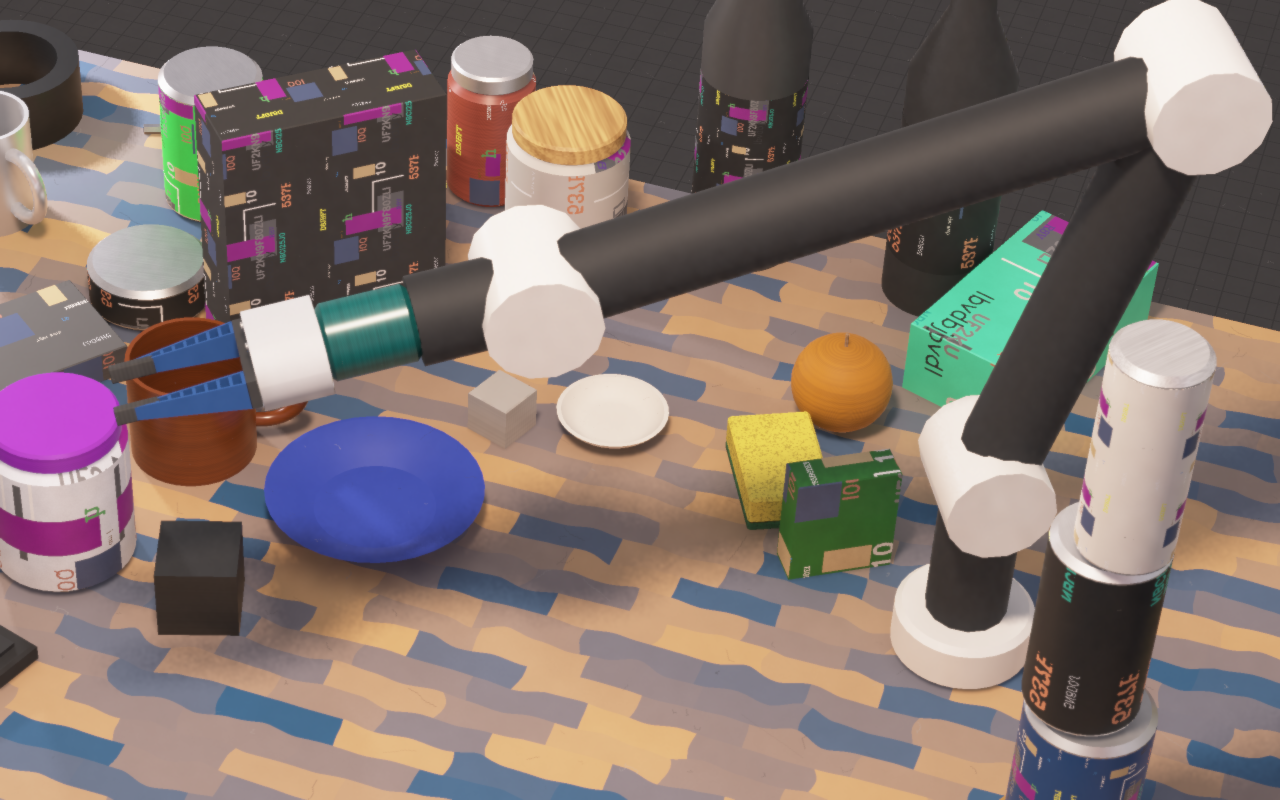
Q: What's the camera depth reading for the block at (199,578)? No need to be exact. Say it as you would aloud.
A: One hundred eighty-four centimetres
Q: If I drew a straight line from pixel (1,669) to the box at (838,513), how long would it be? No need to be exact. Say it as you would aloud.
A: Fifty-three centimetres
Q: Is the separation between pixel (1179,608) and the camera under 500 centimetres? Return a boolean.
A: True
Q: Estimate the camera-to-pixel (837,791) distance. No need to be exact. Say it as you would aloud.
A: One hundred eighty centimetres
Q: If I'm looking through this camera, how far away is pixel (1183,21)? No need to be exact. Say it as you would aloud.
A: One hundred sixty-three centimetres
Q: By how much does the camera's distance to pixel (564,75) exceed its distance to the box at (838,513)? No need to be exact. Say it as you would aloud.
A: Two hundred two centimetres
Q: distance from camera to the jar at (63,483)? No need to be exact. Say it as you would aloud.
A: One hundred eighty-three centimetres
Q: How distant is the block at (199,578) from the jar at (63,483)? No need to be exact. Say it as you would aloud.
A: Ten centimetres
